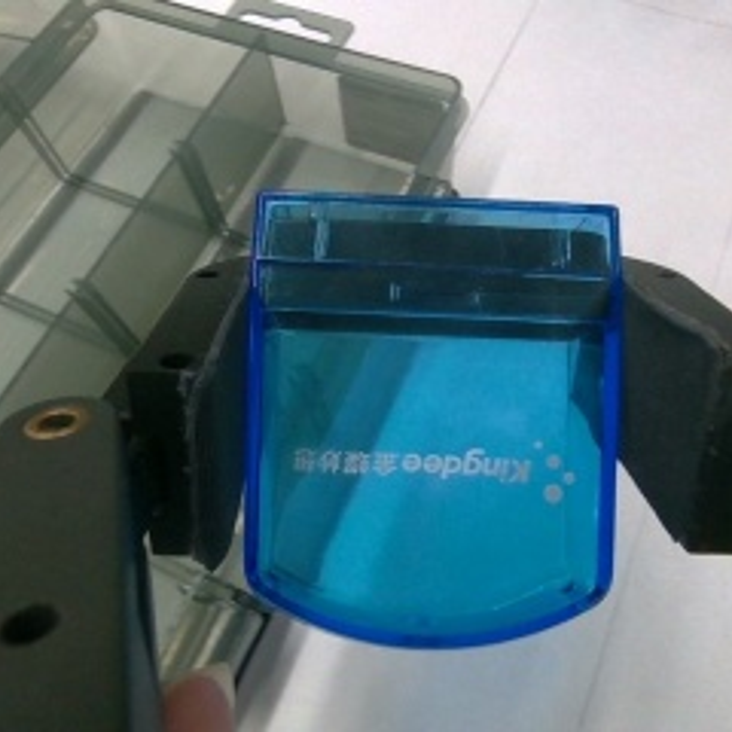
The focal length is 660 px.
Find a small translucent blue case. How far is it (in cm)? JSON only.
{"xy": [434, 303], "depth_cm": 9.8}
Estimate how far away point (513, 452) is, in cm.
9.5
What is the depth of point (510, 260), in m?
0.098
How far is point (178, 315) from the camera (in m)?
0.089
